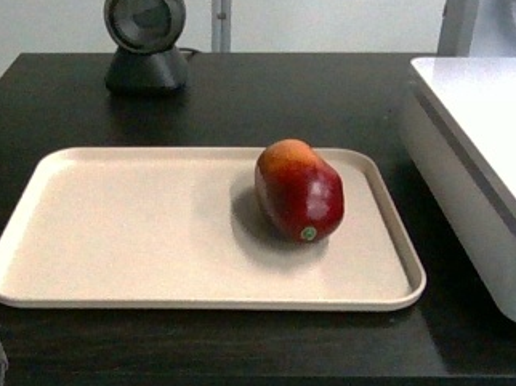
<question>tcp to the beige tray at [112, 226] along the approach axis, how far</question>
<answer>Something like 35.7 cm.</answer>
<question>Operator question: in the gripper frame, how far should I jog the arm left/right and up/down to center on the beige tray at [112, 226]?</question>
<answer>Shift 8.0 cm to the left and 20.9 cm down.</answer>
